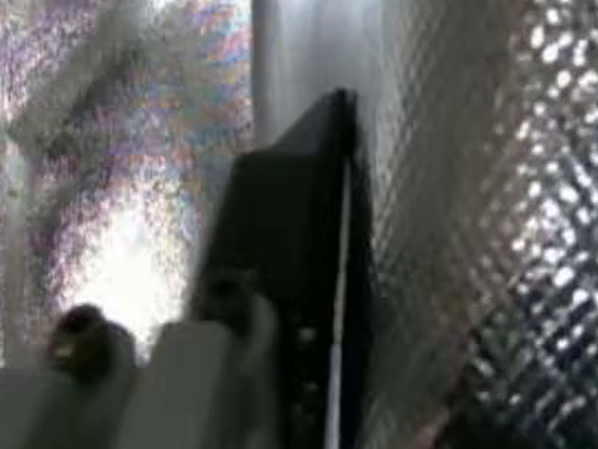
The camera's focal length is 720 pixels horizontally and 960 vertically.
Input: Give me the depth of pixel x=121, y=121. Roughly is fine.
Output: 12in.
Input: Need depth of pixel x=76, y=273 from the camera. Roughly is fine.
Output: 12in.
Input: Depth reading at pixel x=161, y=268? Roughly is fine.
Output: 12in.
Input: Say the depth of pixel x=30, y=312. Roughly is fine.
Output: 12in.
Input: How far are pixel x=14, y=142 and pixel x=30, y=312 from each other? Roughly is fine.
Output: 2in.
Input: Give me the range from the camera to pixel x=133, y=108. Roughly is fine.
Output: 12in.
